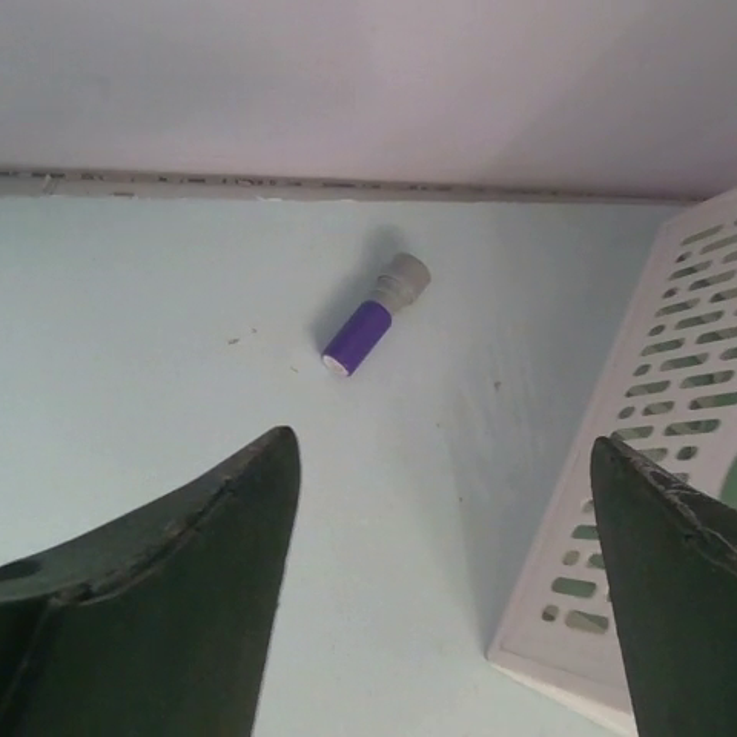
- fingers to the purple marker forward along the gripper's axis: 11.5cm
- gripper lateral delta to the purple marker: left 1.6cm
